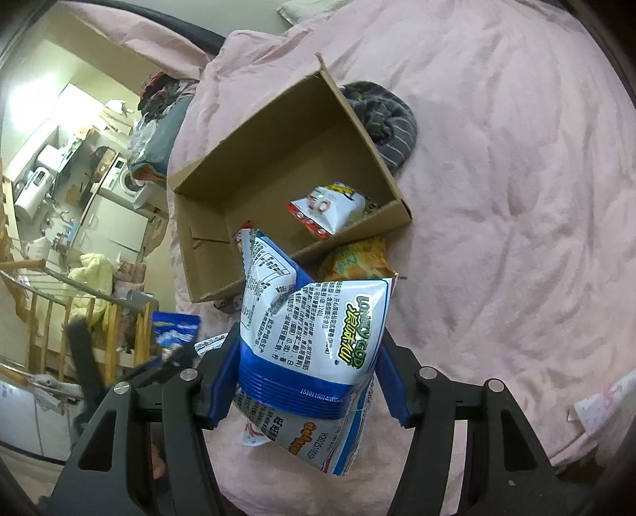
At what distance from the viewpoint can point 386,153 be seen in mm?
278

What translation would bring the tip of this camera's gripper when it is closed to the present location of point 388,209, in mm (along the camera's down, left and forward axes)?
(-80, -62, 53)

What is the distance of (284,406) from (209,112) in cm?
78.6

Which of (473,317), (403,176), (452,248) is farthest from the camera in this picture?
(403,176)

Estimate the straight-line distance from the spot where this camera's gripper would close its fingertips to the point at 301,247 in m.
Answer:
0.208

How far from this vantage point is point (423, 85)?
11.68 inches

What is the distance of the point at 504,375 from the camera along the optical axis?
14.6 cm

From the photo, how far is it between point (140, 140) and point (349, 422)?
1.118m

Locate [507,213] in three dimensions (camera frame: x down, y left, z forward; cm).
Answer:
(-5.3, -20.9, 19.0)

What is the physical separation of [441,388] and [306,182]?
310 millimetres

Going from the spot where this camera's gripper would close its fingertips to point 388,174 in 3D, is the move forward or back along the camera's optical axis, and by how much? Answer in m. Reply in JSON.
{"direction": "forward", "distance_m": 0.052}

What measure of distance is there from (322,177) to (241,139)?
121 millimetres

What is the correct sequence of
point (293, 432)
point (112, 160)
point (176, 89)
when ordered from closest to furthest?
point (293, 432)
point (176, 89)
point (112, 160)

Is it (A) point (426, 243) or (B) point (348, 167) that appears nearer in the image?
(A) point (426, 243)

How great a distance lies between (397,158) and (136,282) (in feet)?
7.970

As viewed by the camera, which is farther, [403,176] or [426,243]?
[403,176]

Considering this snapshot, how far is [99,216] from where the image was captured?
1.837m

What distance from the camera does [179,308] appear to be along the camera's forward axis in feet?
1.552

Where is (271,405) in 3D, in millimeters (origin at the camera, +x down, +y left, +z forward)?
(55, 14, 83)

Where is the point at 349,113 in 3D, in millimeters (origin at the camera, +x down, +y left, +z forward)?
(-139, -38, 194)

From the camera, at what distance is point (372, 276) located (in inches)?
8.37

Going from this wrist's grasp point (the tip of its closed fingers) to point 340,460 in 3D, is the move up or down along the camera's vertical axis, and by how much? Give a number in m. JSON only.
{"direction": "down", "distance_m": 0.060}

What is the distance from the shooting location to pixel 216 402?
67mm

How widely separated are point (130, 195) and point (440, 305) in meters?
3.009

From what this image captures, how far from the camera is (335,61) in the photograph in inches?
18.00

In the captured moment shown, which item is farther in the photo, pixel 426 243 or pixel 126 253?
pixel 126 253

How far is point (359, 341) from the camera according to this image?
0.087 m
